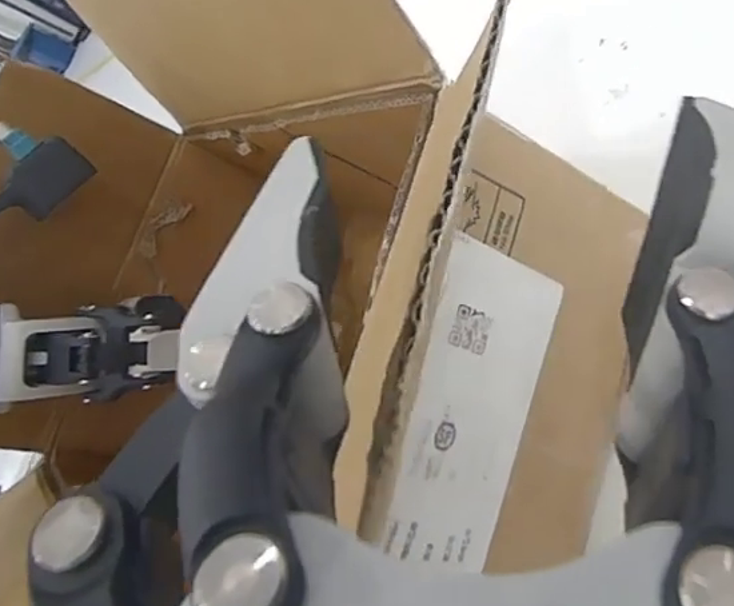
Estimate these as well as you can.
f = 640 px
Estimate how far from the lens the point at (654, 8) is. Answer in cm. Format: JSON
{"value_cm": 34.4}

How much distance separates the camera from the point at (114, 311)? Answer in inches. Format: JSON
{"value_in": 15.3}

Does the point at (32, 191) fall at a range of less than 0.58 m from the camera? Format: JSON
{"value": true}

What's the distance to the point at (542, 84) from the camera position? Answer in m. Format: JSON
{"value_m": 0.413}

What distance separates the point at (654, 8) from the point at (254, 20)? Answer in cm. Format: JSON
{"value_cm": 24.0}

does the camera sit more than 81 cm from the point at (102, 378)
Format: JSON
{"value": false}

